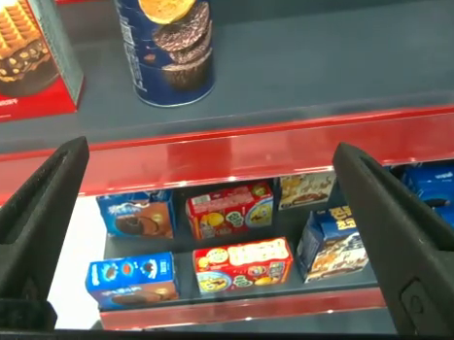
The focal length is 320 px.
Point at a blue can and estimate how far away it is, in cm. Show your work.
Location: (167, 33)
Edges: (125, 49), (212, 45)
Size in pixels = √((212 − 125)² + (49 − 45)²) = 87 px
Real size ≈ 5.7 cm
Distance = focal length × real size ÷ size in pixels = 320 × 5.7 ÷ 87 = 21.0 cm
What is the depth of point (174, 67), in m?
0.208
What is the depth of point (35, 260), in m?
0.083
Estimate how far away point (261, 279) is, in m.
0.488
